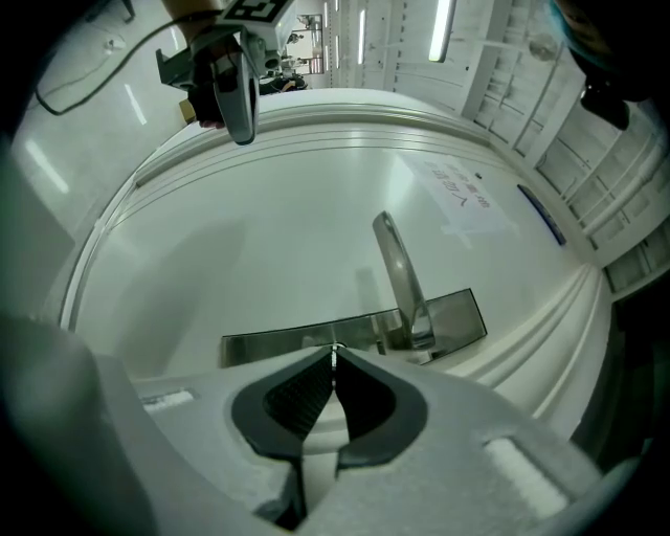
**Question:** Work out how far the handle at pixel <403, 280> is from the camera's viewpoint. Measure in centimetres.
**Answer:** About 12.5cm.

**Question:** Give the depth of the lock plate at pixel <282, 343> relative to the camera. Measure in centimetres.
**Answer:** About 15.5cm.

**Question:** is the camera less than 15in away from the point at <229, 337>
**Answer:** Yes.

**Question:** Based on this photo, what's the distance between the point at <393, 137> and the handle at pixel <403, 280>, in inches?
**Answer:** About 22.3in.

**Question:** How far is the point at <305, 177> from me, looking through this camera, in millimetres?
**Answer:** About 303mm.

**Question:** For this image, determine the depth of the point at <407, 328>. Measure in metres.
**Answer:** About 0.113m.

